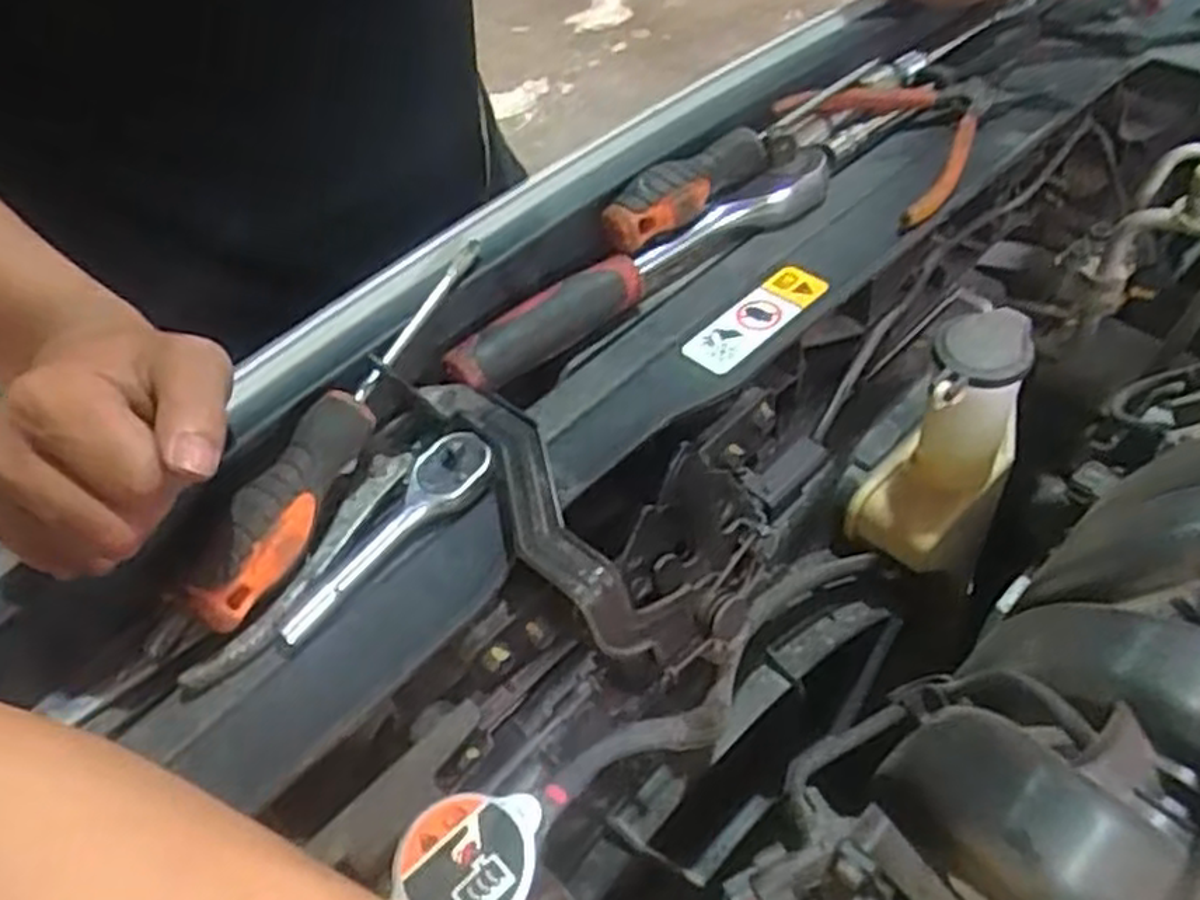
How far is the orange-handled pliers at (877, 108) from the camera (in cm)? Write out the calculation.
Edge pixels: (773, 112), (978, 112)
Physical size parallel to the image plane ≈ 10.8 cm
Size in the image = 978 - 773 = 205 px
Focal length ≈ 970 px
Depth = focal length · physical size / size in the image = 970 · 10.8 / 205 = 51.1 cm
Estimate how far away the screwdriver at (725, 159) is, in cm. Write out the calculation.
Edge pixels: (600, 216), (880, 63)
Physical size parallel to the image plane ≈ 16.3 cm
Size in the image = √((880 - 600)² + (216 - 63)²) = 319 px
Depth = focal length · physical size / size in the image = 970 · 16.3 / 319 = 49.6 cm
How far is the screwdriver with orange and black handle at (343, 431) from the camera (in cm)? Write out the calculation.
Edge pixels: (475, 240), (218, 633)
Physical size parallel to the image plane ≈ 19.4 cm
Size in the image = √((475 - 218)² + (633 - 240)²) = 470 px
Depth = focal length · physical size / size in the image = 970 · 19.4 / 470 = 40.0 cm
